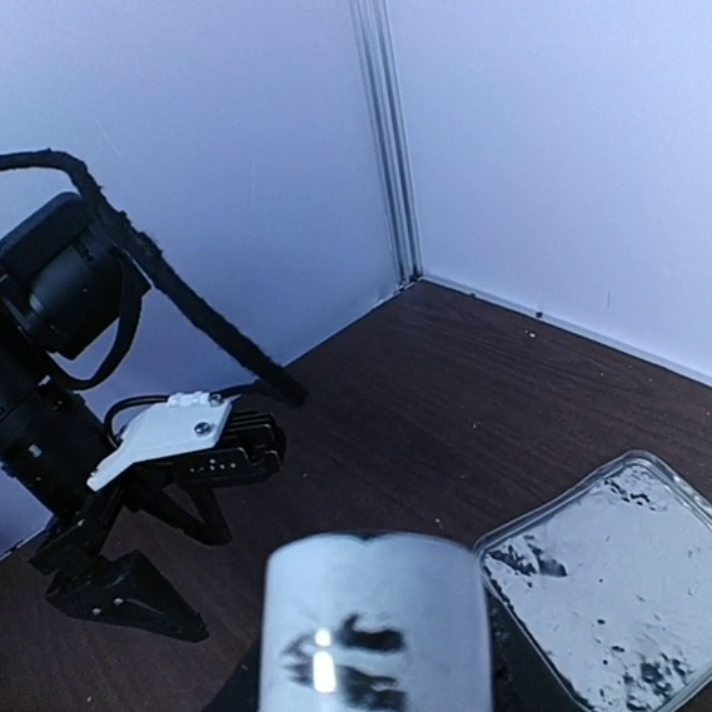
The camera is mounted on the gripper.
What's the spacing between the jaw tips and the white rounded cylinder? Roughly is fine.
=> It measures 3cm.
